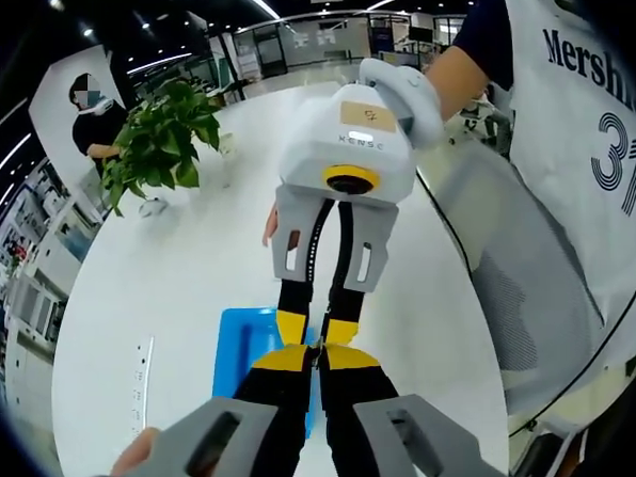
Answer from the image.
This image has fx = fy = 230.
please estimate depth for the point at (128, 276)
421 mm.
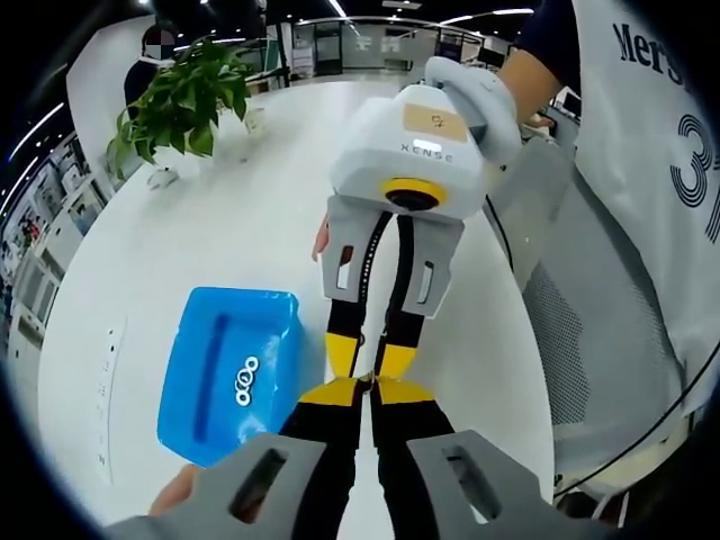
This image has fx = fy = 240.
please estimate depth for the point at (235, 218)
341 mm.
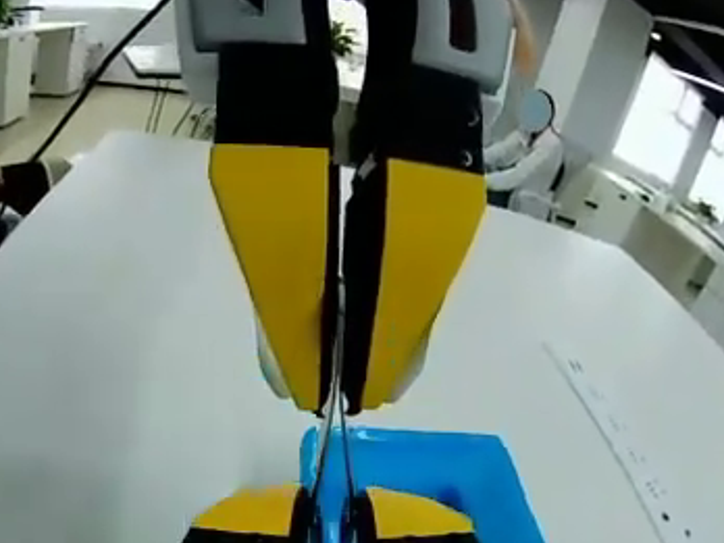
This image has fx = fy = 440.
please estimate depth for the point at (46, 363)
234 mm.
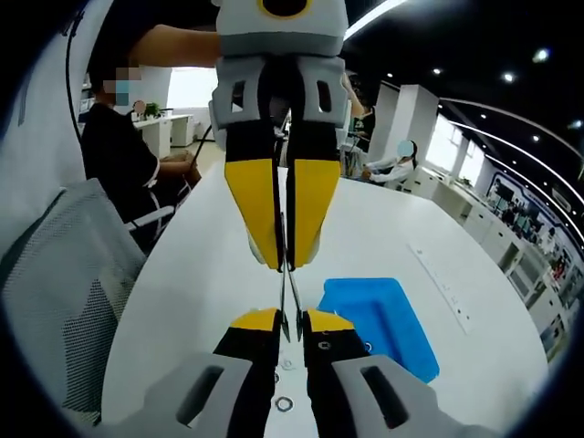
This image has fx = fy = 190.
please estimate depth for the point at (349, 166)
2469 mm.
